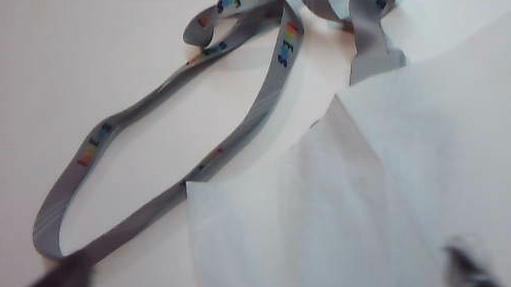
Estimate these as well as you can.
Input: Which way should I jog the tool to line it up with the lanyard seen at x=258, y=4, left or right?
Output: Looks like left.
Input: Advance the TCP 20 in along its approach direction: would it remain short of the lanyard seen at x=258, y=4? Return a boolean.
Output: false
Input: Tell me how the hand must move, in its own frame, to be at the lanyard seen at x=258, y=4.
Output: You'd move 1.1 in to the left, 0.9 in down and 7.2 in forward.
